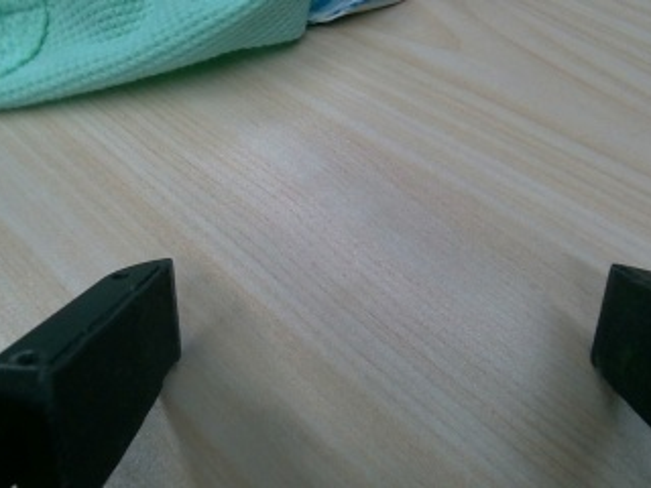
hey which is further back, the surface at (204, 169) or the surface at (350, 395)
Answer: the surface at (204, 169)
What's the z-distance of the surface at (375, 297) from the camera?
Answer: I'd say 104 millimeters.
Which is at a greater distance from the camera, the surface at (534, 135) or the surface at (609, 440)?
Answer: The surface at (534, 135) lies farther out.
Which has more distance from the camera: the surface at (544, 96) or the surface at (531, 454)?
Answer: It's the surface at (544, 96).
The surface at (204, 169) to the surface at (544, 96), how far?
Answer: Around 102 millimeters, point to point.
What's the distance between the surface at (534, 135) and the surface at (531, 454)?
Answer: My estimate is 85 millimeters.
